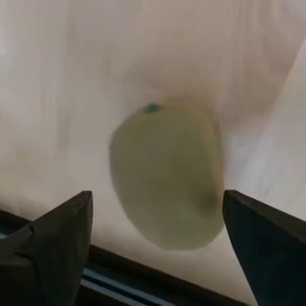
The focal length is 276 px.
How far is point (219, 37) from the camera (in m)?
0.116
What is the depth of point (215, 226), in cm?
12.1
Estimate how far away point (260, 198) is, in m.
0.145
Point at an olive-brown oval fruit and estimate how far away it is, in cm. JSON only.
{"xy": [167, 173], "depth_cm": 11.7}
